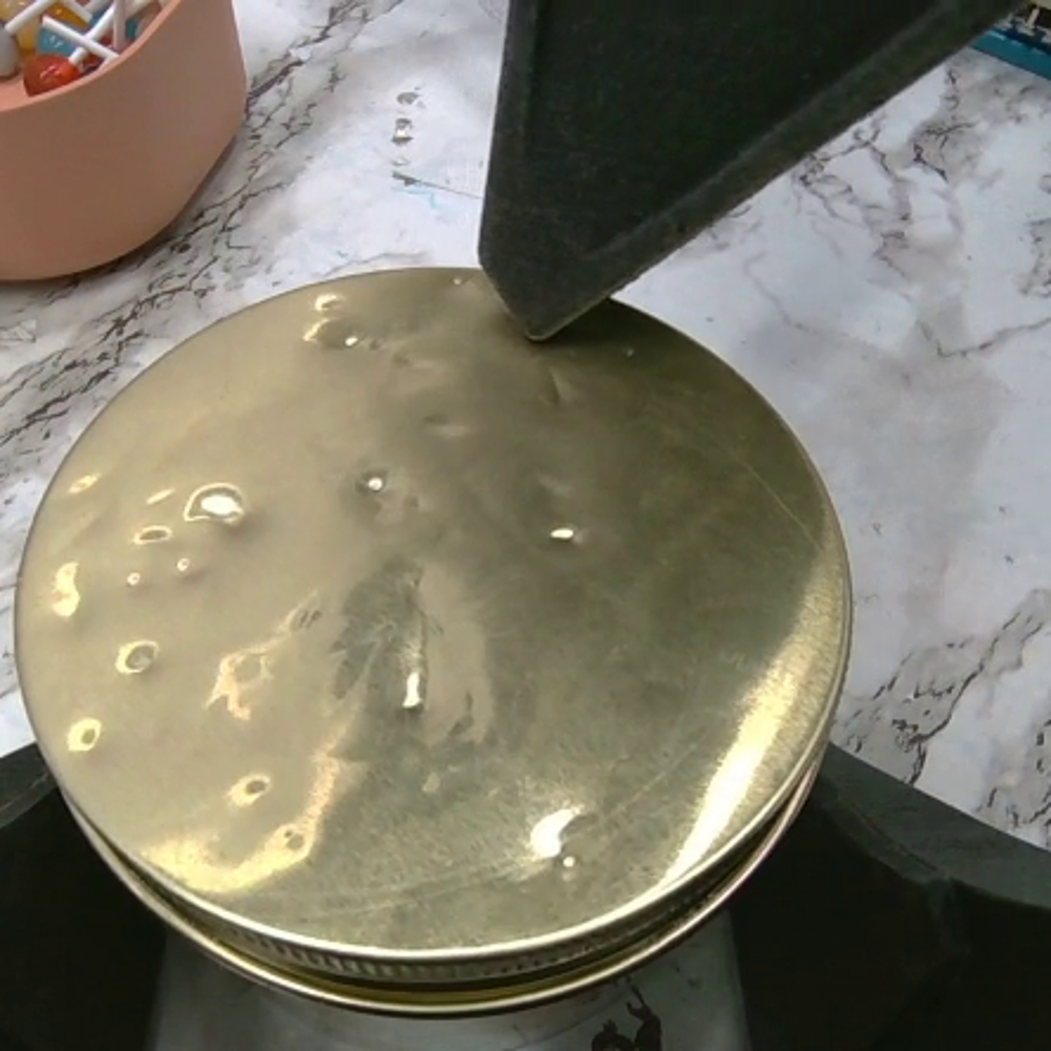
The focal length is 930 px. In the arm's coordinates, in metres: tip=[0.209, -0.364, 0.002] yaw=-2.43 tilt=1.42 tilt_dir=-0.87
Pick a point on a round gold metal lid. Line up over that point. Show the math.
Round gold metal lid: pixel (431, 626)
Where the gripper would land: (453, 697)
Offset right in the image: about -0.001 m
Offset up in the image: about -0.021 m (measured parallel to the ground, though from here the point appears above the landing spot)
Image right, in the arm's axes = (cos(yaw), sin(yaw)) = (cos(-2.43), sin(-2.43)) = (-0.757, -0.653)
Image up, in the arm's axes = (-sin(yaw), cos(yaw)) = (0.653, -0.757)
Move = offset right * image right + offset up * image up = -0.001 * (-0.757, -0.653) + (-0.021) * (0.653, -0.757) = (-0.013, 0.017) m
Goal = tip + move = (0.209, -0.364) + (-0.013, 0.017) = (0.196, -0.347) m
Distance to move = sqrt((-0.013)^2 + 0.017^2) = 0.021 m
Already lined up (within 0.02 m)? 0.021 >= 0.02, so no
